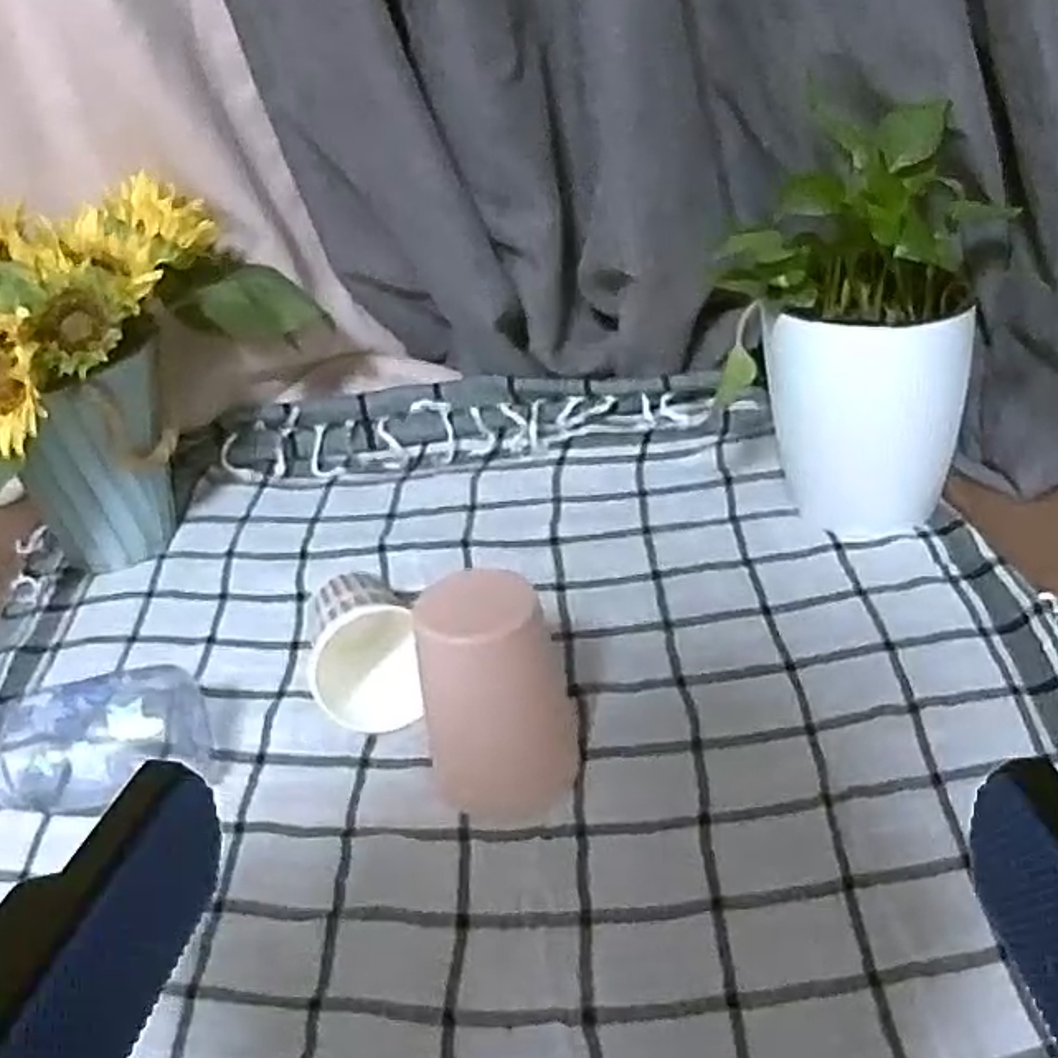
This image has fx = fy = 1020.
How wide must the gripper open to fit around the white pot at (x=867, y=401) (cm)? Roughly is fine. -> approx. 12 cm
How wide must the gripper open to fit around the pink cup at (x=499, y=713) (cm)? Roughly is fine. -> approx. 6 cm
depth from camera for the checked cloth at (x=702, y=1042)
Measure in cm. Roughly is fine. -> approx. 35 cm
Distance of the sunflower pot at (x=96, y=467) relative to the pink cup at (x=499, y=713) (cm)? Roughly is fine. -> approx. 39 cm
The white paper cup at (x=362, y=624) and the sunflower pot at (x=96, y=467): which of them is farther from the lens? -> the sunflower pot
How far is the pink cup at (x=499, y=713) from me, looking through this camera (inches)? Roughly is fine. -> approx. 18 in
